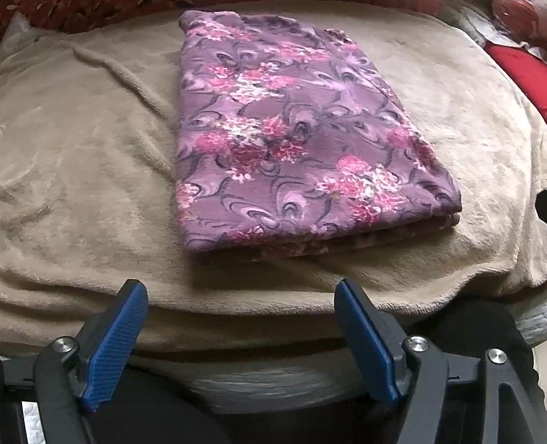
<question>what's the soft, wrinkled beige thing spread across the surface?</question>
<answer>a blanket</answer>
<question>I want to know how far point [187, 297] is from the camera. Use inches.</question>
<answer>7.4 inches</answer>
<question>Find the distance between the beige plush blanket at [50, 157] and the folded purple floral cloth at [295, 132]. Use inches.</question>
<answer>9.4 inches</answer>
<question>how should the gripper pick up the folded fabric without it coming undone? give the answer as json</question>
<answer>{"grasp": "pinch all the layers together at an edge", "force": "gentle but firm", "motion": "lift slowly and keep it level", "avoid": "grabbing only the top layer or catching the surface below"}</answer>
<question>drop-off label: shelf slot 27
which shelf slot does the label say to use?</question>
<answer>slot 27</answer>
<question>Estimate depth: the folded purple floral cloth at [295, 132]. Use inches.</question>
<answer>8.6 inches</answer>
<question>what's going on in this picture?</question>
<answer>a gripper with blue-tipped fingers is facing a folded purple floral cloth that's lying on a beige, fuzzy-looking blanket.</answer>
